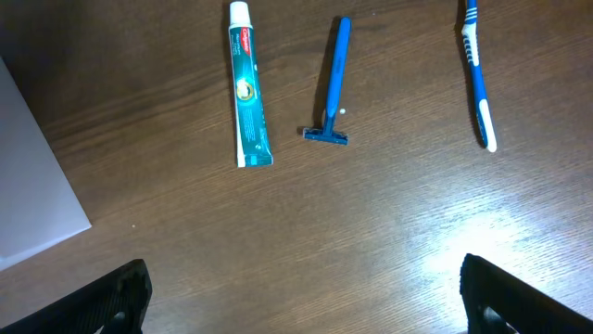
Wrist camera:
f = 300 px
> If the blue-and-white toothbrush @ (470, 35) rolls and bumps the toothpaste tube @ (254, 152), does the toothpaste tube @ (254, 152) get pushed left or right as the camera sees it?
left
> Which is safer from a crop that removes the bottom part of the photo, the blue-and-white toothbrush @ (470, 35) or the toothpaste tube @ (254, 152)?
the blue-and-white toothbrush
> In image terms, which way, right or left, should the gripper shift to go from the blue-and-white toothbrush @ (470, 35) over to the toothpaste tube @ (254, 152)?
left
